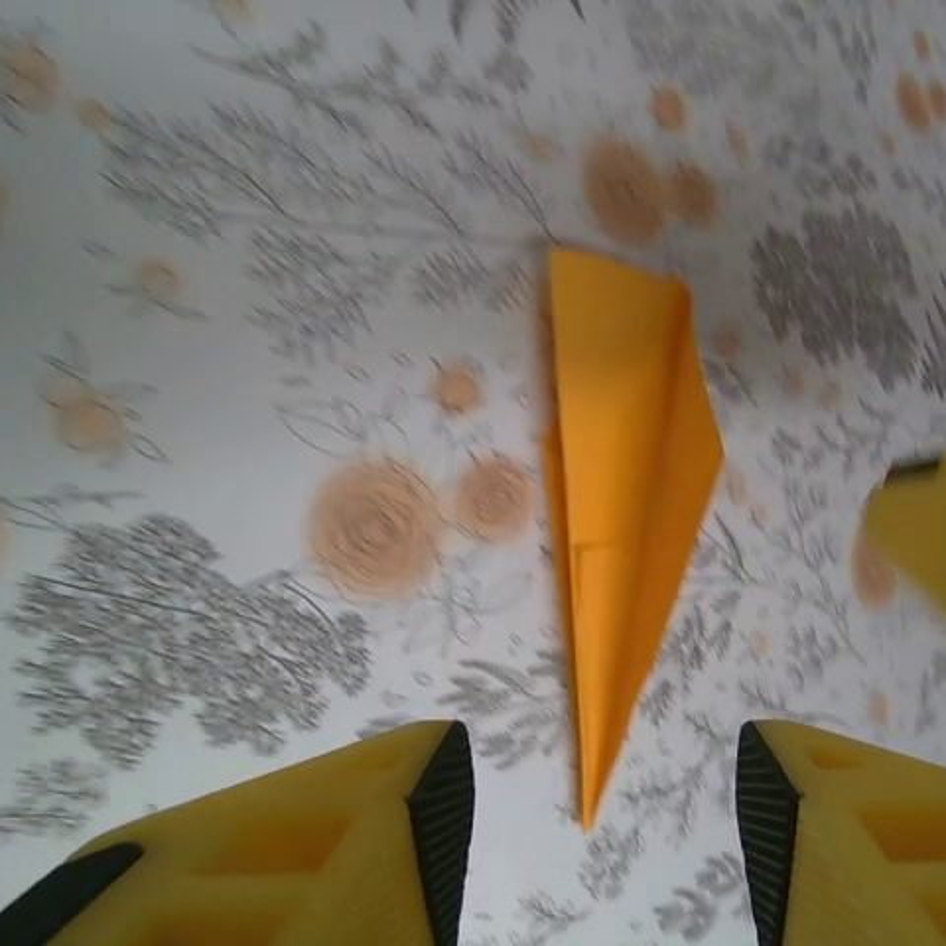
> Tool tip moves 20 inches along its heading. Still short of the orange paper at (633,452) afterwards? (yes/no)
No.
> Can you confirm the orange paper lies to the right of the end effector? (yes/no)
Yes.
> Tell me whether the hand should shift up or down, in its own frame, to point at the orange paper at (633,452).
Down.
